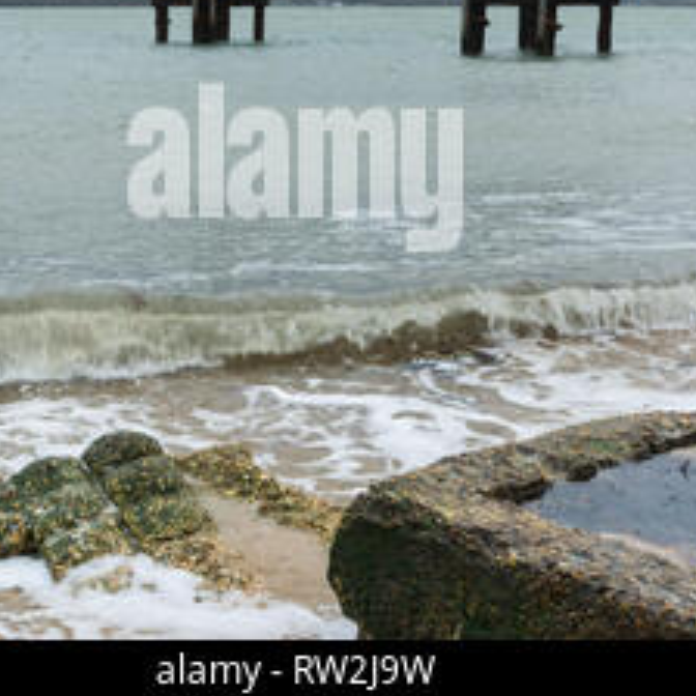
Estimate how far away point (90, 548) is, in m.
4.16
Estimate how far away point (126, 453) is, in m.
5.00
